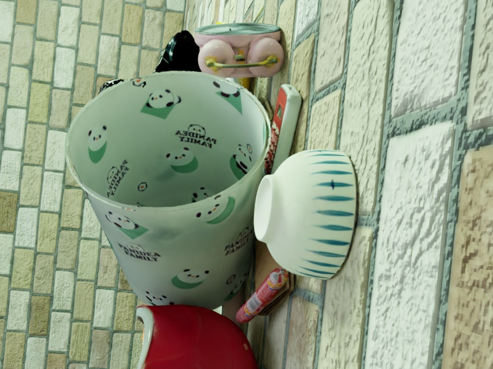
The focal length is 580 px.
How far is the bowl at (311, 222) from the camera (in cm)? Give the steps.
Endpoints: (305, 150), (305, 276)
Physical span ≈ 11.2 cm
Span in pixels = 276 - 150 = 126 px
Depth = focal length · physical span / span in pixels = 580 · 11.2 / 126 = 51.6 cm
